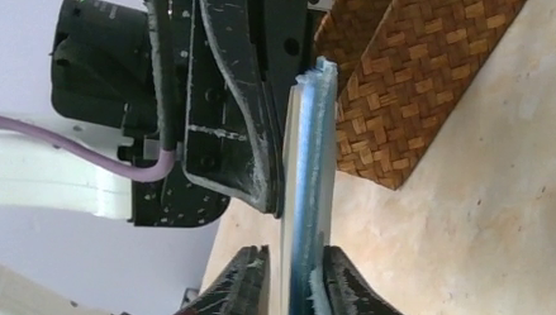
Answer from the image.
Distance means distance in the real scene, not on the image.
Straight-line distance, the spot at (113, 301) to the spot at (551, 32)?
around 70.6cm
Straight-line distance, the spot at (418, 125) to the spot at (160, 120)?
around 19.0cm
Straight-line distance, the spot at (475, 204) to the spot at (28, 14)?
around 67.2cm
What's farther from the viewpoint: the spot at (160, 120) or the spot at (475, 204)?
the spot at (475, 204)
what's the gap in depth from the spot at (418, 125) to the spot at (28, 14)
around 39.7cm
